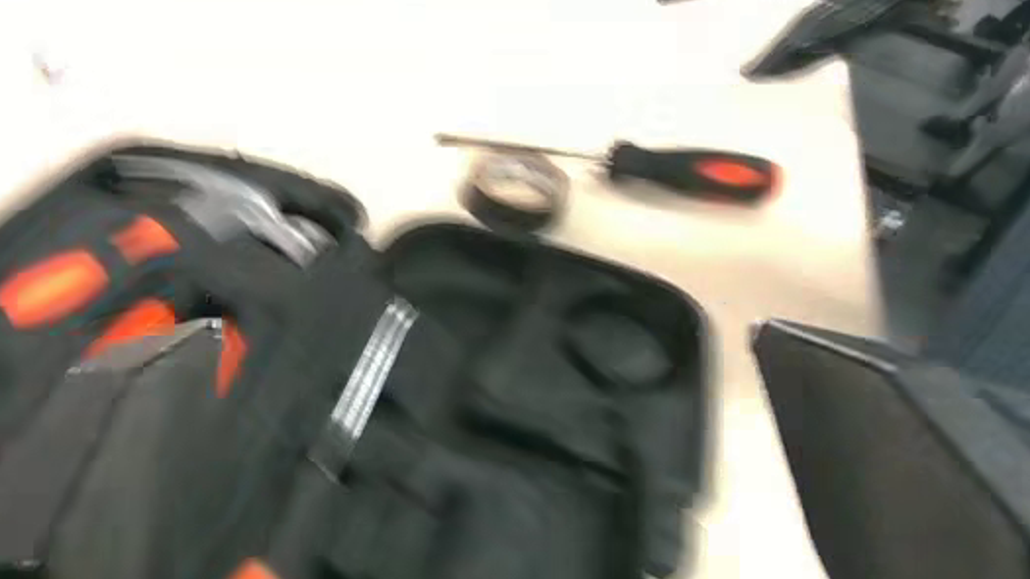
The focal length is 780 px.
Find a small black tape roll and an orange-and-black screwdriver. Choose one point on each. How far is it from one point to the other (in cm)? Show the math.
Small black tape roll: pixel (511, 191), depth ≈ 38.3 cm
Orange-and-black screwdriver: pixel (711, 175), depth ≈ 39.1 cm
Offset in the image plane ≈ 10.3 cm
Depth offset = 39.1 - 38.3 = 0.8 cm
Distance = √(offset in the image plane² + depth offset²) = √(10.3² + 0.8²) = 10.3 cm
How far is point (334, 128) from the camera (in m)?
0.422
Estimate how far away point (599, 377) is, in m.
0.293
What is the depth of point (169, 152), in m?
0.354
